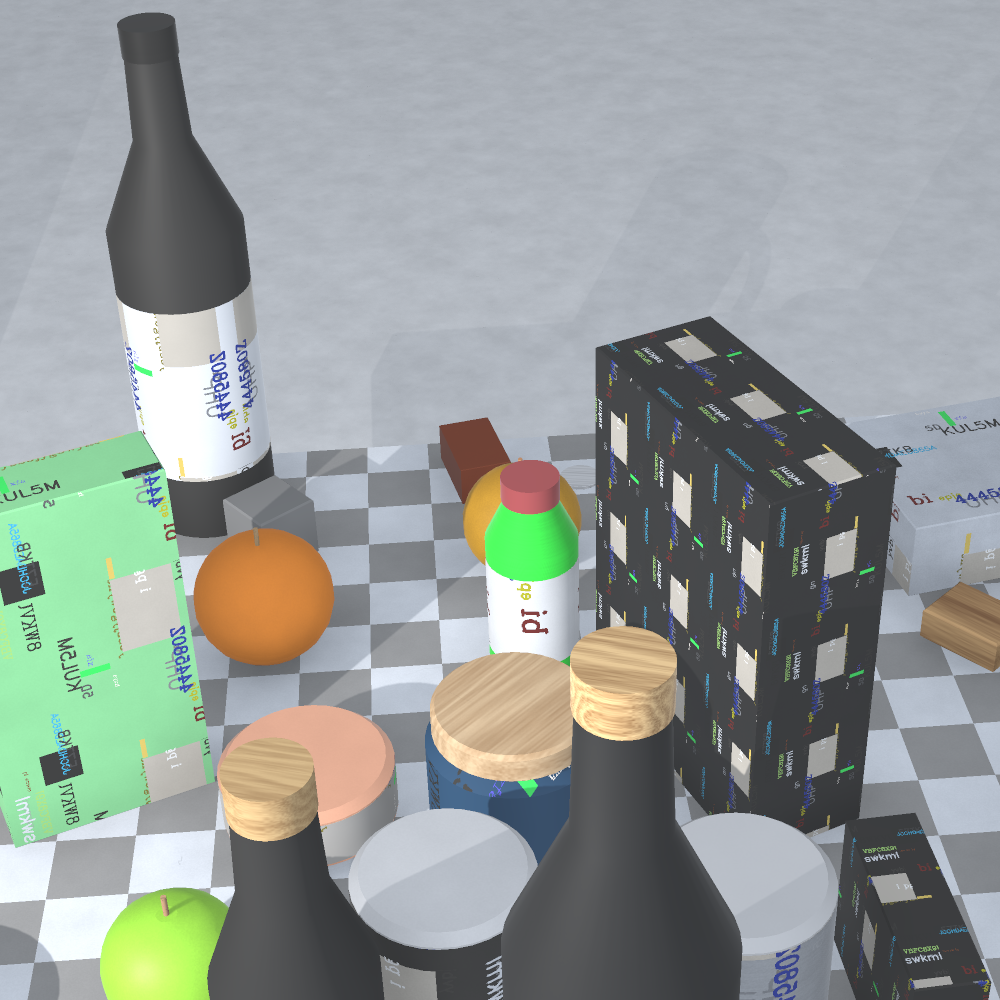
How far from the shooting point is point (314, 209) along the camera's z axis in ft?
10.177

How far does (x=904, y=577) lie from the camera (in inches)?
40.53

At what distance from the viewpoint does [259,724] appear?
2.967ft

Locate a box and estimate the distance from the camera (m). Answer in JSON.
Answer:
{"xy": [901, 918], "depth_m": 0.737}

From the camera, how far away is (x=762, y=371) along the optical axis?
83.8 cm

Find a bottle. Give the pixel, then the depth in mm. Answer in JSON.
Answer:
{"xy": [185, 294], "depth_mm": 1007}

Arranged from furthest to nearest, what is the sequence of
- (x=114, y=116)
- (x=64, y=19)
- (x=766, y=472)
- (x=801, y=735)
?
(x=64, y=19) > (x=114, y=116) > (x=801, y=735) > (x=766, y=472)

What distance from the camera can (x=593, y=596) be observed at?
103.9cm

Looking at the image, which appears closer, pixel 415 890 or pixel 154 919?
pixel 415 890

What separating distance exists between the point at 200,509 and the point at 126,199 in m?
0.192

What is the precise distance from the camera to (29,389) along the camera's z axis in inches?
103.92

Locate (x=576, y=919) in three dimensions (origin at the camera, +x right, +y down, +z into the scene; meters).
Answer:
(0.023, 0.125, 0.550)

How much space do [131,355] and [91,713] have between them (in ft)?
0.836

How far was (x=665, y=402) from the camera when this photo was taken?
2.686 feet

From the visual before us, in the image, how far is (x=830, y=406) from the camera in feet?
8.313

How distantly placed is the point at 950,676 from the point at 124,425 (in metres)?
1.760

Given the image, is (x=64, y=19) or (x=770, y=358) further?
(x=64, y=19)

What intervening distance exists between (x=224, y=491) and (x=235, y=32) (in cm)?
291.9

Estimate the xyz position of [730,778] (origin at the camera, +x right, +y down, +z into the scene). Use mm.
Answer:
(107, 129, 857)
